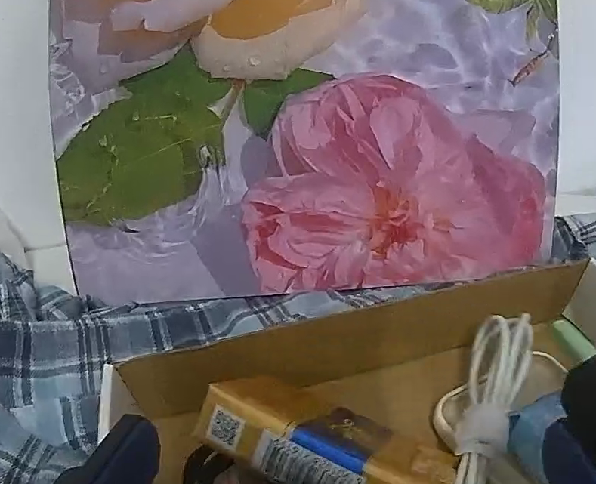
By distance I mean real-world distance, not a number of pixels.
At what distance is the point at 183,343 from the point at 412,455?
0.139m

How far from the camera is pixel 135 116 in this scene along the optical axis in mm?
238

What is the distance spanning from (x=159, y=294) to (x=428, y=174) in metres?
0.169

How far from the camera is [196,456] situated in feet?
0.479

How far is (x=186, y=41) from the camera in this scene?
0.749 ft

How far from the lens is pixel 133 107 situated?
236mm

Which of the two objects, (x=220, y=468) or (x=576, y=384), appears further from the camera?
(x=220, y=468)

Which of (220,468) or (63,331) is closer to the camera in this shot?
(220,468)

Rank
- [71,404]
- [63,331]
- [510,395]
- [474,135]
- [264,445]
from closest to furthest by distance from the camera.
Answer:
[264,445] < [510,395] < [71,404] < [63,331] < [474,135]

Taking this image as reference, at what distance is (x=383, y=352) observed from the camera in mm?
205

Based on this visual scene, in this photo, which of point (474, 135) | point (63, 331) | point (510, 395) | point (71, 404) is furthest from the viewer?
point (474, 135)

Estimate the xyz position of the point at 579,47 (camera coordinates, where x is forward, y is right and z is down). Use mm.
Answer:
(317, 231, -174)

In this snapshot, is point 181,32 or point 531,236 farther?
point 531,236

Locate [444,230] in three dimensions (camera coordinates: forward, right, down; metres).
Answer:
(0.258, 0.084, -0.007)

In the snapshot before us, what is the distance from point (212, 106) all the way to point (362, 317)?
13.5 cm

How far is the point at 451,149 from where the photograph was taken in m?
0.246

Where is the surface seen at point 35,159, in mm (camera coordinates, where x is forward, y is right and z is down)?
(318, -206, -68)

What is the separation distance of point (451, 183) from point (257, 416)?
0.174 metres

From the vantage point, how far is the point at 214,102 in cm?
23.7

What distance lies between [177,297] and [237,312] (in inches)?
1.59

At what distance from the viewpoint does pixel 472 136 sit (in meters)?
0.244

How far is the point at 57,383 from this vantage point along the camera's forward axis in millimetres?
188

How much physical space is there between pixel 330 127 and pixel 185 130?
0.255ft
